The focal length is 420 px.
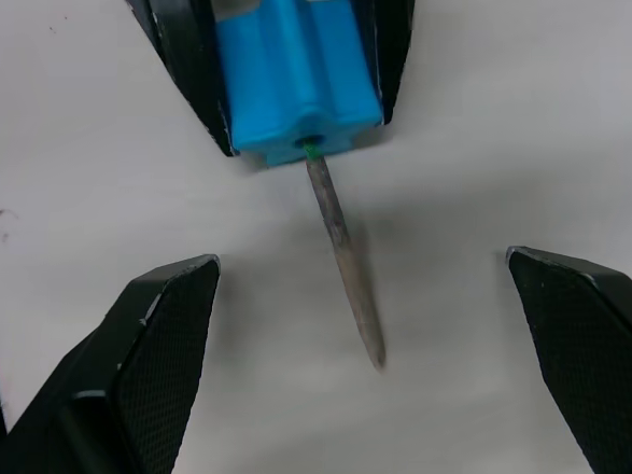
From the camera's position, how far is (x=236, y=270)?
10.8 cm

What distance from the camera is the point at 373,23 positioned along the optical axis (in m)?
0.086

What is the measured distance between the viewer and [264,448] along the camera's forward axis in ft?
0.335

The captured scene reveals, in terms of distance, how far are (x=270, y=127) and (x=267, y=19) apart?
2.3 centimetres

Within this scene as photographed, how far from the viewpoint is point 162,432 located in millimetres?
69

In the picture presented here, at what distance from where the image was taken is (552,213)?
4.29 inches

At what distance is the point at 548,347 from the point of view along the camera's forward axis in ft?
0.275

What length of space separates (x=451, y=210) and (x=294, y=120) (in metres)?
0.049

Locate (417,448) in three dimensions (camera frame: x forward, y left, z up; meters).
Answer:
(0.104, -0.025, -0.052)

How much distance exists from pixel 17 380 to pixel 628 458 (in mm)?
131

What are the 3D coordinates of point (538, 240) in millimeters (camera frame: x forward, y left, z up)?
(108, -58, -1)

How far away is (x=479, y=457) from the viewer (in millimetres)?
102

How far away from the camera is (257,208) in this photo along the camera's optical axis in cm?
10.9

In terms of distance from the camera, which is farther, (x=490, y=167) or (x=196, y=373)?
(x=490, y=167)

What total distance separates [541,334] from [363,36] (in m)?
0.073

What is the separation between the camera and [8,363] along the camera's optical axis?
0.108m

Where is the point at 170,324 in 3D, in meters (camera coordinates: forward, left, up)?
(0.073, 0.025, -0.015)

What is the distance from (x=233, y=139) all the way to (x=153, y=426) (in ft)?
0.187

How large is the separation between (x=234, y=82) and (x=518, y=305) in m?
0.087

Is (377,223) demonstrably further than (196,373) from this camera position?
Yes

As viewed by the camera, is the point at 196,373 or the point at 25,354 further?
the point at 25,354
